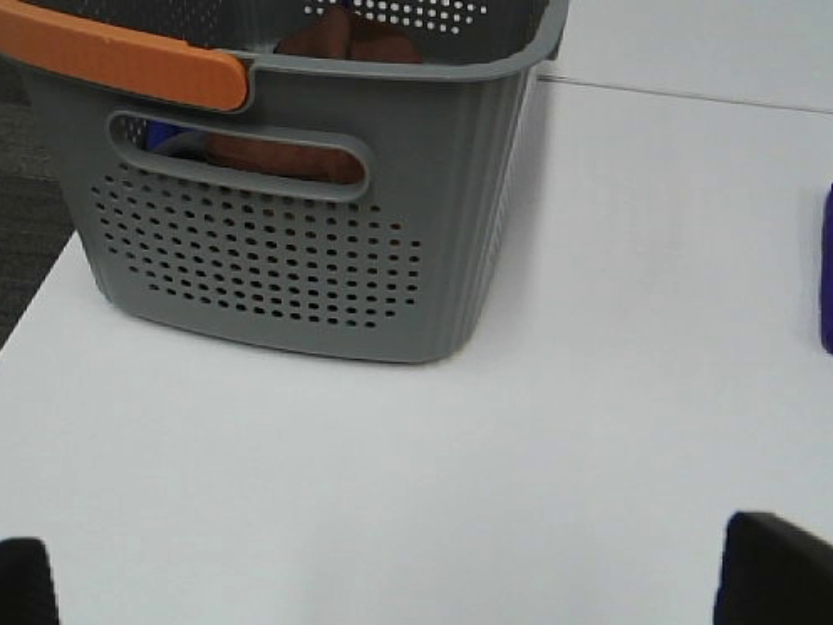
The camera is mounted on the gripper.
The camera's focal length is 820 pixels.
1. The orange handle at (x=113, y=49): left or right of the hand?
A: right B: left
B
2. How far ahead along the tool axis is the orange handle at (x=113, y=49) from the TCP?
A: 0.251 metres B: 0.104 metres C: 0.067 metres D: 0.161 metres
A
